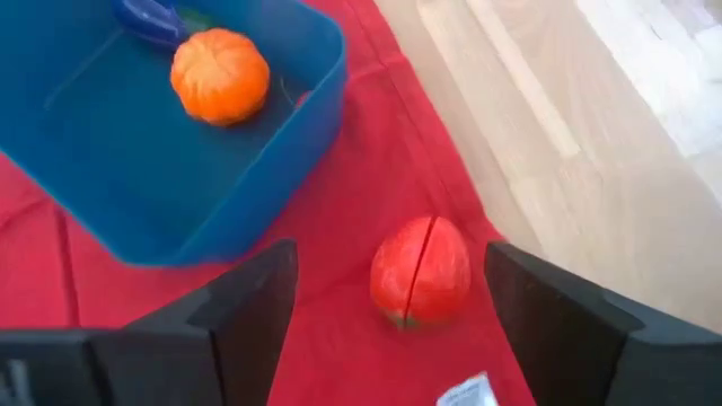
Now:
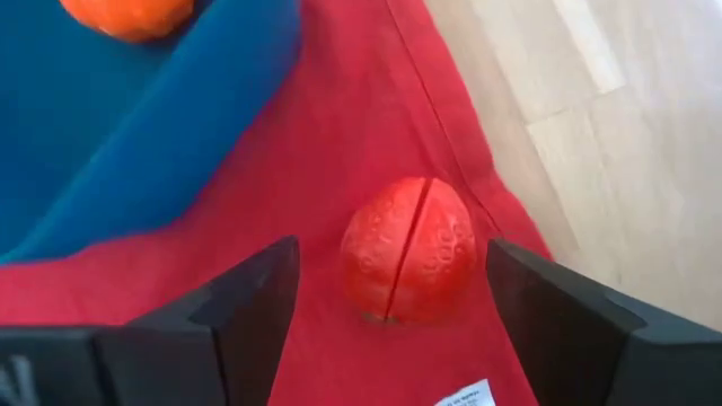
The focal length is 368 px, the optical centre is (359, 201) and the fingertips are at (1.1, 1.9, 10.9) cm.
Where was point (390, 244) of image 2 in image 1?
[405, 263]
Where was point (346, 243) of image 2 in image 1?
[374, 268]
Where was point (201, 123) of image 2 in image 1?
[278, 181]
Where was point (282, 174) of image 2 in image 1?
[325, 219]
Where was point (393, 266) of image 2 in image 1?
[408, 279]
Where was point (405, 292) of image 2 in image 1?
[418, 297]
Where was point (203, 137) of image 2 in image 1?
[277, 190]
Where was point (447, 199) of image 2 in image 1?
[448, 230]
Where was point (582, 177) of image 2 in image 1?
[554, 222]
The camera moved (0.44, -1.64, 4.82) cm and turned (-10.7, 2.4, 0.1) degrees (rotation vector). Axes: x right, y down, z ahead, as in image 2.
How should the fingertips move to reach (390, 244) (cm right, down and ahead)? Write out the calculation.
In image 1: (405, 263)
Lens distortion: small
Without the rotation = (405, 263) rotated by (10.7, -2.4, -0.1) degrees = (389, 194)
Shift in y = 194 - 244 = -50 px
Pixels from centre = 194 - 201 = -7 px
Depth = (focal length * move down - pixels from centre * move ahead) / shift = (368 * (-1.64) - (-7) * 4.82) / (-50) = (-603.52 - (-33.74)) / (-50) = -569.78 / (-50) = 11.4 cm
Right of the camera = (x - centre x) * depth / focal length = (390 - 359) * 11.4 / 368 = 1.0 cm
Down from the camera = (y - centre y) * depth / focal length = (244 - 201) * 11.4 / 368 = 1.3 cm
Offset = (right, down, depth) - fingertips = (1.0, 1.3, 11.4) - (1.1, 1.9, 10.9) = (-0.1, -0.6, 0.5) cm
Between the fingers? maybe
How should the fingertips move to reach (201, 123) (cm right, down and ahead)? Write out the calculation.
In image 1: (278, 181)
Lens distortion: small
Without the rotation = (278, 181) rotated by (10.7, -2.4, -0.1) degrees = (259, 110)
Shift in x = 259 - 201 = 58 px
Pixels from centre = 259 - 359 = -100 px
Depth = (focal length * move right - pixels from centre * move ahead) / shift = (368 * 0.44 - (-100) * 4.82) / 58 = (161.92 - (-482)) / 58 = 643.92 / 58 = 11.1 cm
Right of the camera = (x - centre x) * depth / focal length = (201 - 359) * 11.1 / 368 = -4.8 cm
Down from the camera = (y - centre y) * depth / focal length = (123 - 201) * 11.1 / 368 = -2.4 cm
Offset = (right, down, depth) - fingertips = (-4.8, -2.4, 11.1) - (1.1, 1.9, 10.9) = (-5.9, -4.3, 0.2) cm
Between the fingers? no
